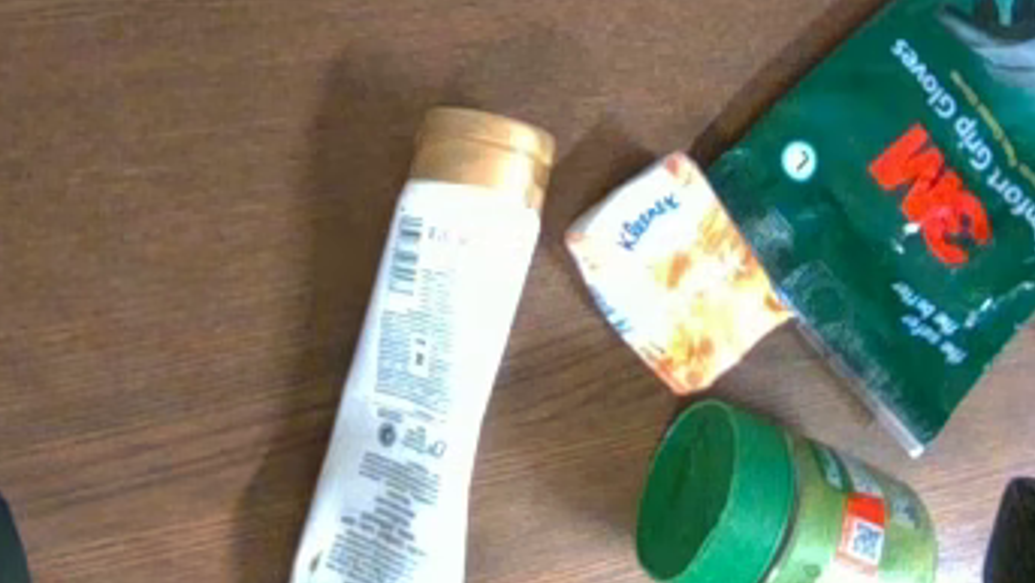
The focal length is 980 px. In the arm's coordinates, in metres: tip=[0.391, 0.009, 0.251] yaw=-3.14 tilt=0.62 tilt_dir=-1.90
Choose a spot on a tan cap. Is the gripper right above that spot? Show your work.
Tan cap: at (481, 149)
Where the gripper would land: (340, 378)
Gap right in the image ≈ 0.040 m
Gap up in the image ≈ 0.077 m
Image right, in the arm's axes = (cos(yaw), sin(yaw)) = (cos(-3.14), sin(-3.14)) = (-1.000, -0.002)
Image up, in the arm's axes = (-sin(yaw), cos(yaw)) = (0.002, -1.000)
Move = gap right × image right + gap up × image up = 0.040 × (-1.000, -0.002) + 0.077 × (0.002, -1.000) = (-0.040, -0.077) m
Goal = tip + move = (0.391, 0.009) + (-0.040, -0.077) = (0.351, -0.068) m
Length of the move = √((-0.040)² + (-0.077)²) = 0.087 m
Lined up (within 0.02 m)? 0.087 ≥ 0.02, so no
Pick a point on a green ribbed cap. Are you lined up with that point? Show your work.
Green ribbed cap: at (713, 512)
Where the gripper would land: (340, 378)
Gap right in the image ≈ 0.117 m
Gap up in the image ≈ -0.040 m
Image right, in the arm's axes = (cos(yaw), sin(yaw)) = (cos(-3.14), sin(-3.14)) = (-1.000, -0.002)
Image up, in the arm's axes = (-sin(yaw), cos(yaw)) = (0.002, -1.000)
Move = gap right × image right + gap up × image up = 0.117 × (-1.000, -0.002) + (-0.040) × (0.002, -1.000) = (-0.117, 0.040) m
Goal = tip + move = (0.391, 0.009) + (-0.117, 0.040) = (0.274, 0.049) m
Length of the move = √((-0.117)² + 0.040²) = 0.124 m
Lined up (within 0.02 m)? 0.124 ≥ 0.02, so no
